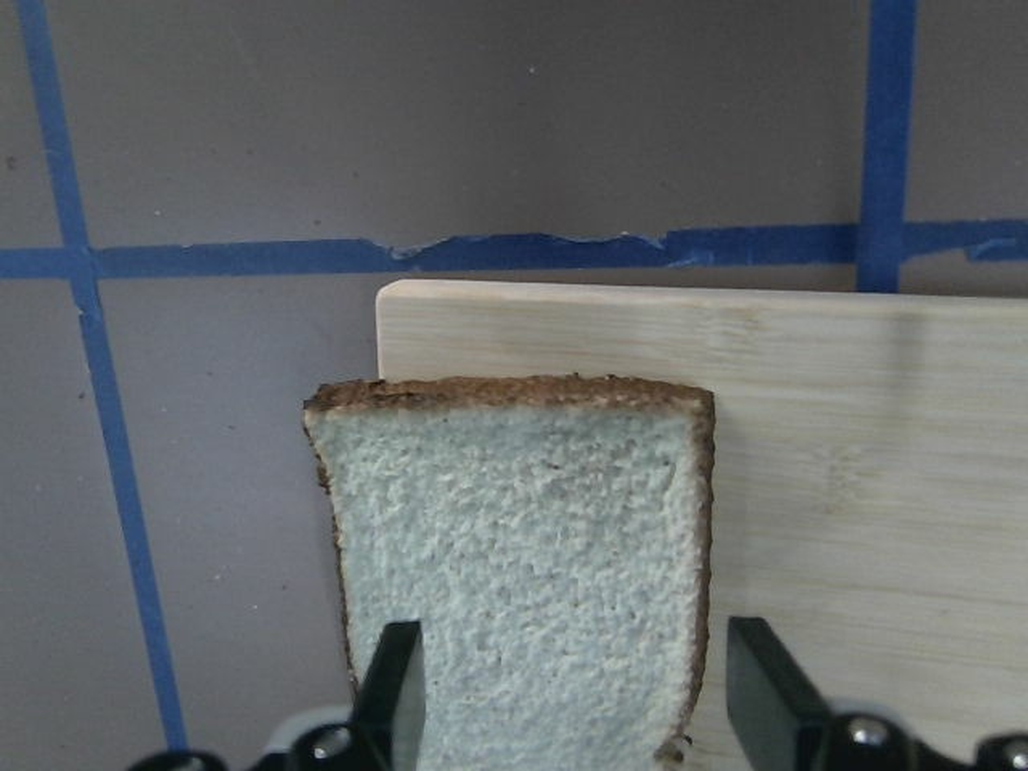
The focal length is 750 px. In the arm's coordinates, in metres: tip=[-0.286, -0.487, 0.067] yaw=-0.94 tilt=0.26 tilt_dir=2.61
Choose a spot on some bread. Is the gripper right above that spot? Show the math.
Bread: at (526, 514)
Spot straight below the gripper: (593, 586)
Error right in the picture ≈ -0.017 m
Error up in the picture ≈ 0.019 m
Picture right, in the arm's axes = (cos(yaw), sin(yaw)) = (cos(-0.94), sin(-0.94)) = (0.590, -0.808)
Picture up, in the arm's axes = (-sin(yaw), cos(yaw)) = (0.808, 0.590)
Move = error right × picture right + error up × picture up = -0.017 × (0.590, -0.808) + 0.019 × (0.808, 0.590) = (0.005, 0.025) m
Target = tip + move = (-0.286, -0.487) + (0.005, 0.025) = (-0.281, -0.462) m
Length of the move = √(0.005² + 0.025²) = 0.025 m
Lined up (within 0.02 m)? 0.025 ≥ 0.02, so no
